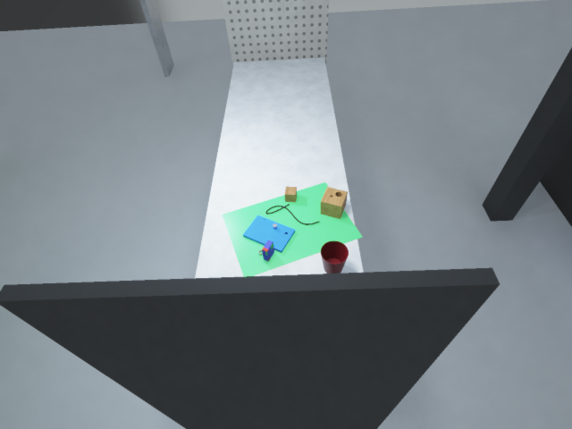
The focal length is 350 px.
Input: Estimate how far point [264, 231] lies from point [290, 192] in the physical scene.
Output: 173 millimeters
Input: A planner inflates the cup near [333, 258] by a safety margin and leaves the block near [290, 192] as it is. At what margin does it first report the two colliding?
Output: 259 millimeters
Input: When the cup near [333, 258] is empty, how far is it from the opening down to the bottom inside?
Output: 77 millimeters
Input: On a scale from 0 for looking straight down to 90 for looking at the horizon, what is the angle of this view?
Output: 41 deg
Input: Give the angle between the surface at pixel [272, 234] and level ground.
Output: 0 deg
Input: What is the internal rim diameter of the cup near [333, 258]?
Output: 79 millimeters
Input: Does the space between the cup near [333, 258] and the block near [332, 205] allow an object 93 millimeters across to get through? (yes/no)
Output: Yes
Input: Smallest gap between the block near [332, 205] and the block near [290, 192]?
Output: 100 millimeters
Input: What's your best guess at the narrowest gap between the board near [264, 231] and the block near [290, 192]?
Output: 105 millimeters
